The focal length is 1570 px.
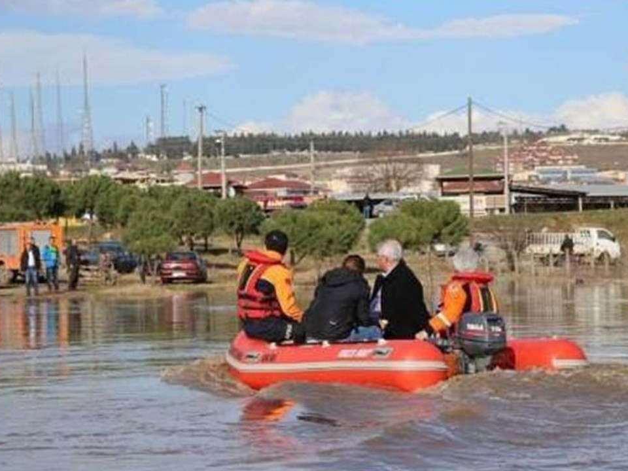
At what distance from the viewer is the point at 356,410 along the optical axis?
51.1 ft

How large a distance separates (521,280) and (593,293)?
10.1 m

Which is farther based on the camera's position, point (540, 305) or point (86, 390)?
point (540, 305)

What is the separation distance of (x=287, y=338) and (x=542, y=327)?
1226 cm

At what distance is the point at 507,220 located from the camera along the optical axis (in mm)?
78853

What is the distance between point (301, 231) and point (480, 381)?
43613mm

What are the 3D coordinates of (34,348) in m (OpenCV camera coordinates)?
(-4.56, 1.84, 25.75)

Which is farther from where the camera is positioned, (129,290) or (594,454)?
(129,290)

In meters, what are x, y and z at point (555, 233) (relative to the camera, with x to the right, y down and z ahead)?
(11.82, -0.08, 76.88)

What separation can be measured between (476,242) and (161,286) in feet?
75.3

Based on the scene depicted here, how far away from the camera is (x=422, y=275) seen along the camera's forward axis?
201 ft

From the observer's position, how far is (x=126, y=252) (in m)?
63.3

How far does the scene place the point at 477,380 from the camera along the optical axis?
16396mm

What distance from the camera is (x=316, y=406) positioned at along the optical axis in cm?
1595

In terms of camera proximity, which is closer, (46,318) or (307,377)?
(307,377)

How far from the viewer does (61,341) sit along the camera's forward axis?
89.5 ft

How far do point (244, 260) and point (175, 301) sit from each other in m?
23.6

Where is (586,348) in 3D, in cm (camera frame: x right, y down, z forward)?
(422, 175, 2429)

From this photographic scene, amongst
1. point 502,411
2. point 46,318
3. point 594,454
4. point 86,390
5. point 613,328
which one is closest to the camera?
point 594,454

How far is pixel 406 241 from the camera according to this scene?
63.6 m

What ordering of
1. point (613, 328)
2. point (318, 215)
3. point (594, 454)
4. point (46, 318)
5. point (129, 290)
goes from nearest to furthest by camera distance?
1. point (594, 454)
2. point (613, 328)
3. point (46, 318)
4. point (129, 290)
5. point (318, 215)

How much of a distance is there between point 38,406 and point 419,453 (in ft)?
18.2

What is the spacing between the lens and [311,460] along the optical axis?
40.9 ft
